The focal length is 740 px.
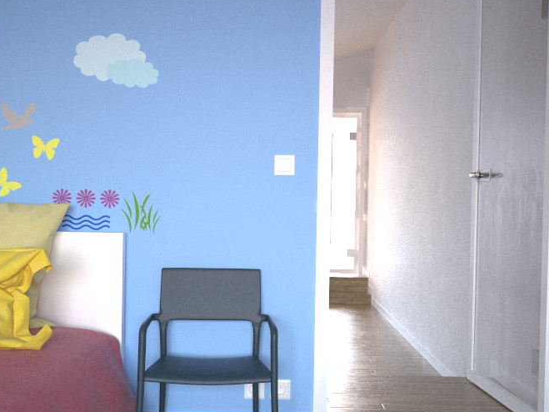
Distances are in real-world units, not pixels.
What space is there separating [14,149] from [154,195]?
59 cm

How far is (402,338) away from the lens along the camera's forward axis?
6.68 m

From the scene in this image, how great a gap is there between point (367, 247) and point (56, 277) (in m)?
6.78

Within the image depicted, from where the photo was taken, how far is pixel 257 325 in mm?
2875

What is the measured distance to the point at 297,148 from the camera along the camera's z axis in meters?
2.97

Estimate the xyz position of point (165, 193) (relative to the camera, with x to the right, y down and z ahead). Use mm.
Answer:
(-440, -48, 2963)

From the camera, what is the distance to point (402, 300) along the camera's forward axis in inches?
271

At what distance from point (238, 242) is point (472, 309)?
1567mm

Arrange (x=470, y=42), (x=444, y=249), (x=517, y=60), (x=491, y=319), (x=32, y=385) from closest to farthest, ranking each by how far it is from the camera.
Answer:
(x=32, y=385) → (x=517, y=60) → (x=491, y=319) → (x=470, y=42) → (x=444, y=249)

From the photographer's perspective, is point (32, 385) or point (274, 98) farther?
point (274, 98)

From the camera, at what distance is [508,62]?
3.52 metres

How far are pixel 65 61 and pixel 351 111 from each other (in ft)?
22.3

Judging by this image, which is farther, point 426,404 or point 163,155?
point 426,404

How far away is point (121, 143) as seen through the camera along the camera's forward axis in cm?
296

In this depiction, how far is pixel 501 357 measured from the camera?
3526 mm

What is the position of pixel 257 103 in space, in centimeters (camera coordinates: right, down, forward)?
(-7, -41, 296)

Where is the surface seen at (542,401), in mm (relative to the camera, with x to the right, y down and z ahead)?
(1105, 806, 3056)

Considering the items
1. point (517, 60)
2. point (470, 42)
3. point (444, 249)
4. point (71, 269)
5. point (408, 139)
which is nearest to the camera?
point (71, 269)

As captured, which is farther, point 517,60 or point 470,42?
point 470,42

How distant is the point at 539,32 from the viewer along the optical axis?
3196 millimetres

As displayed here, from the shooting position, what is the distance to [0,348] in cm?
228

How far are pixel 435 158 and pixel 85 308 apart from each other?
349cm

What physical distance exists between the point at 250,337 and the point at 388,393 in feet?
3.38
